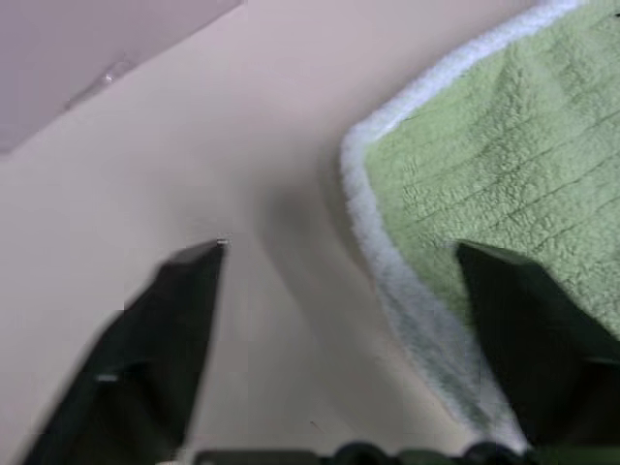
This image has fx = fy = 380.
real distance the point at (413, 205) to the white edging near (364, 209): 1.6cm
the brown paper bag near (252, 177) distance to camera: no brown paper bag visible
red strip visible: false
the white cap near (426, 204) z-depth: not in the image
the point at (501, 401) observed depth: 9.8cm
